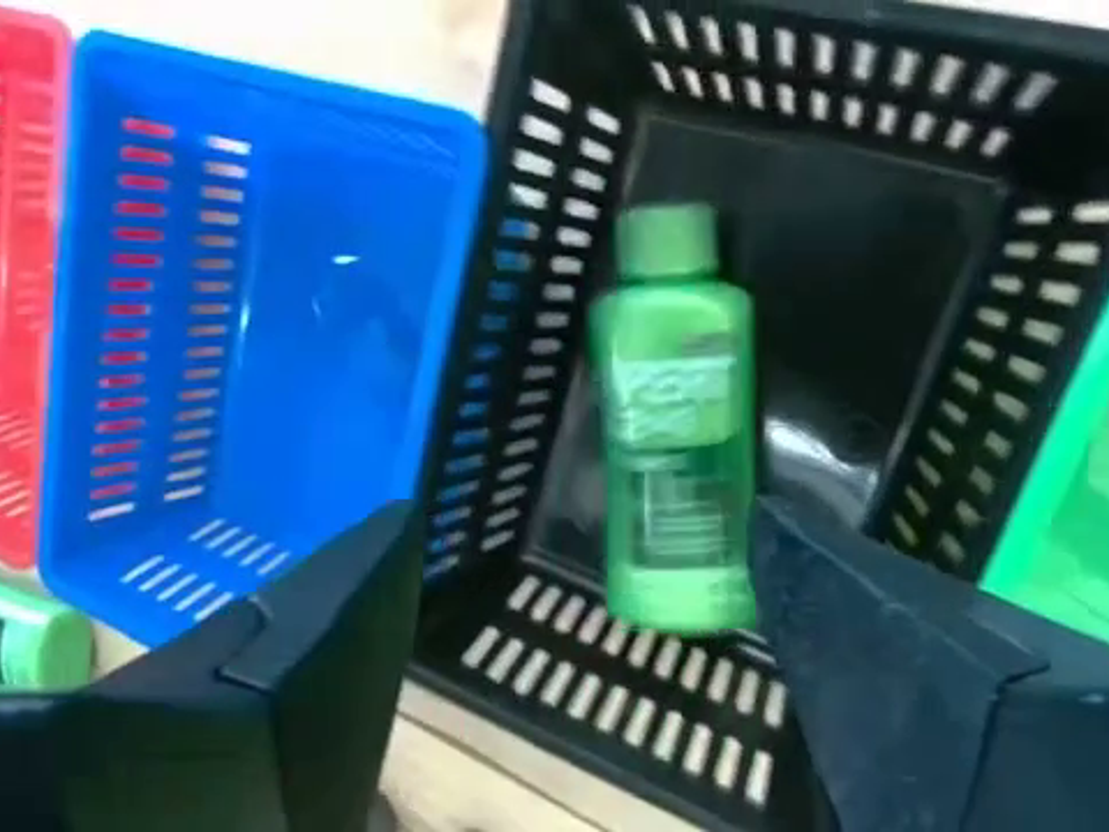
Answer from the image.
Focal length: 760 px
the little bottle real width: 3.4 cm.
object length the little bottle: 9.8 cm.
